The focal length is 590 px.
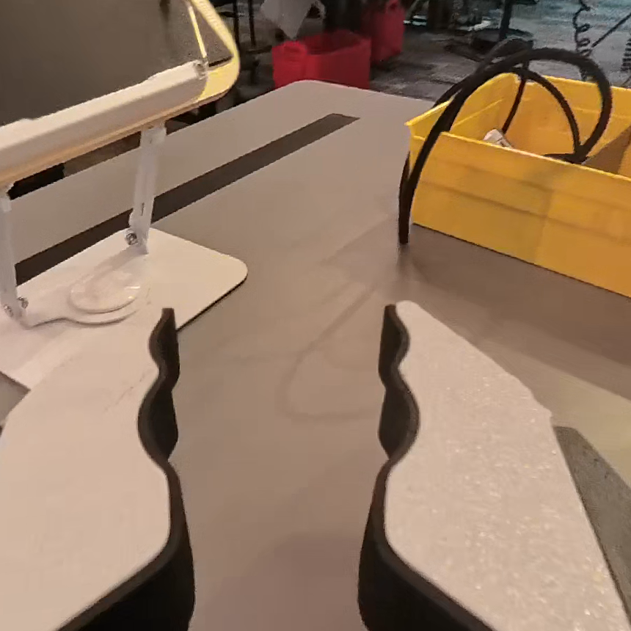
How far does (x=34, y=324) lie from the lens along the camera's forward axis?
48.1 centimetres

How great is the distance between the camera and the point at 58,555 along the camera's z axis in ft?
0.220

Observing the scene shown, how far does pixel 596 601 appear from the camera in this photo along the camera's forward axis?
66 mm

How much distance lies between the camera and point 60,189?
2.321ft

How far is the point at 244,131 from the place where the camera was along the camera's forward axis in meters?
0.851

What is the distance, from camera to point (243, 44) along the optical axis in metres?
4.031

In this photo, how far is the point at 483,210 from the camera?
56.6 cm

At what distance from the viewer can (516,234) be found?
55.7 cm

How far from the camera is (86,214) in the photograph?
25.93 inches
